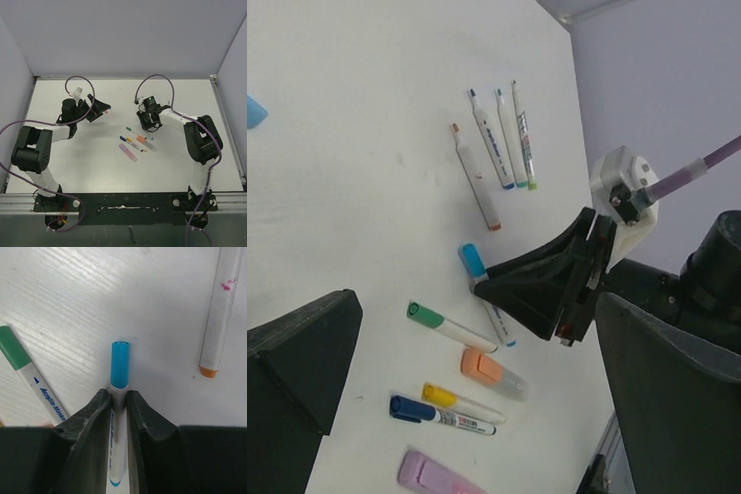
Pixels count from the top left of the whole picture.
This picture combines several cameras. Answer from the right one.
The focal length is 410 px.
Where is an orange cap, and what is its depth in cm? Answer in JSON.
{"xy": [482, 366], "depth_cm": 35.7}
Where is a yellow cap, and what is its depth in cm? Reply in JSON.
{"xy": [440, 396], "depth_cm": 31.3}
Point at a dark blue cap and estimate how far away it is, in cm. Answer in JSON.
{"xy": [411, 409], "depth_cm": 28.3}
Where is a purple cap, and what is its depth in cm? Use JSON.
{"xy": [423, 470], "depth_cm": 27.9}
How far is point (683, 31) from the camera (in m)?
0.68
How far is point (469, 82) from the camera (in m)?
0.40
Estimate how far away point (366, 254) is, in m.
0.27
